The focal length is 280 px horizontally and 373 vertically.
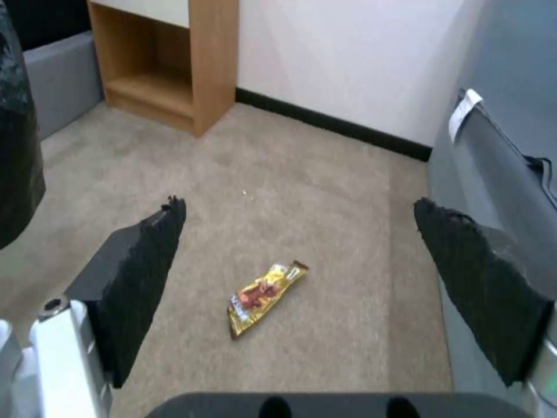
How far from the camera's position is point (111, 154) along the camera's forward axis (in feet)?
2.897

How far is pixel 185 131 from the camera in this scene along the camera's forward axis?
103.1cm

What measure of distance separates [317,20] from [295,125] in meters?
0.306

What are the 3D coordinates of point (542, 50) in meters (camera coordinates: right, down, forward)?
(0.678, -0.309, 0.724)

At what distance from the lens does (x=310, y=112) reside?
1179 millimetres

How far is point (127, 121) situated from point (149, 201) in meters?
0.404

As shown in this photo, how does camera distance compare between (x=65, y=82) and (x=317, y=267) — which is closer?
(x=317, y=267)

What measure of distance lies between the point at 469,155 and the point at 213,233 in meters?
0.606

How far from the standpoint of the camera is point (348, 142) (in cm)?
114.0

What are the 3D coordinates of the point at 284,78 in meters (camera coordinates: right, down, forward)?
(0.025, -0.408, 1.159)

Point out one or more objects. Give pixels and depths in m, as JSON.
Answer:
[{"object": "gold-brown snack wrapper", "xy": [264, 296], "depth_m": 0.601}]

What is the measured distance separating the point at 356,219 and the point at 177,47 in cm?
95.2

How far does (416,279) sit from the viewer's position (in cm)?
69.8

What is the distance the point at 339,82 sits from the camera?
109.8 cm

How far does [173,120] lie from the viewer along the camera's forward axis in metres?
1.022

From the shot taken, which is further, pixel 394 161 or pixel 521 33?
pixel 394 161

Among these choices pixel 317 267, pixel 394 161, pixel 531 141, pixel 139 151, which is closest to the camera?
pixel 531 141

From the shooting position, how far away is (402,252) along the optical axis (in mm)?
758
